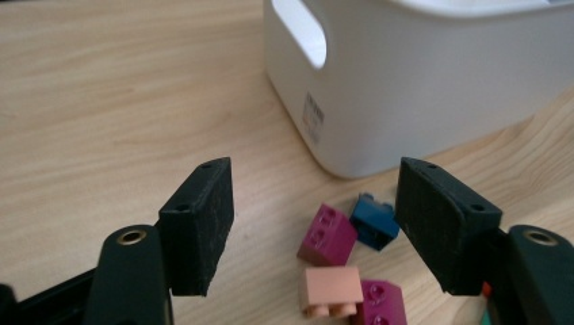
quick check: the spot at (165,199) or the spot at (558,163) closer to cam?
Comparing how far the spot at (165,199) and the spot at (558,163) are from the camera, the nearer is the spot at (165,199).

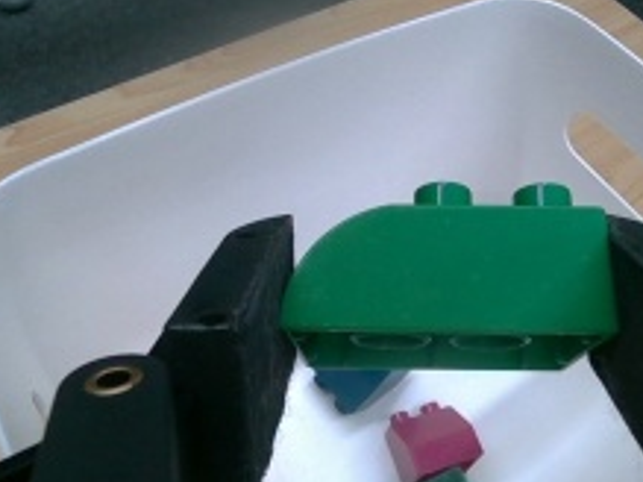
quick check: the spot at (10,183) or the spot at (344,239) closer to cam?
Comparing how far the spot at (10,183) and the spot at (344,239) are from the camera, the nearer is the spot at (344,239).

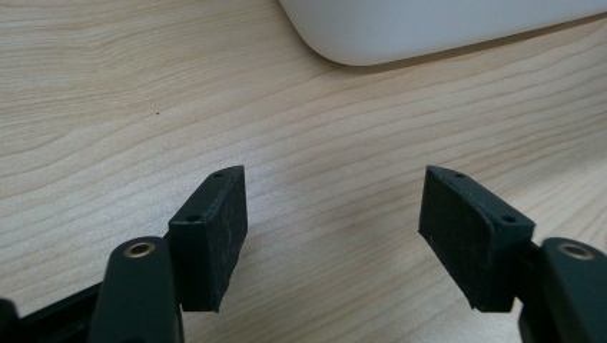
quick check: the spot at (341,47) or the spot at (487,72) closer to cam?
Comparing how far the spot at (341,47) and the spot at (487,72) are from the camera, the nearer is the spot at (341,47).

